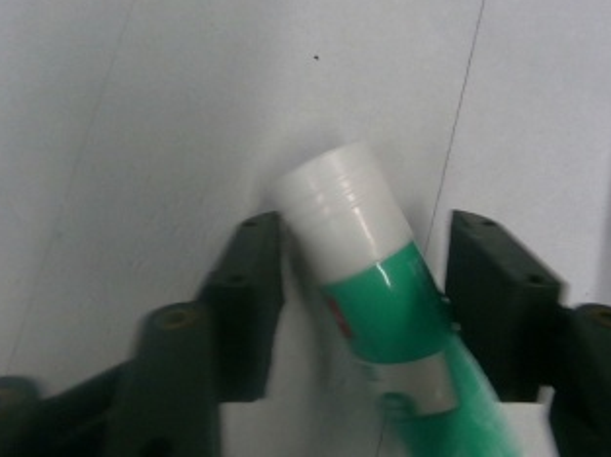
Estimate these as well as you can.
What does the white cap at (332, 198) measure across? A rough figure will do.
2 cm

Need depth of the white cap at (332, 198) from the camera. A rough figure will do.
9 cm

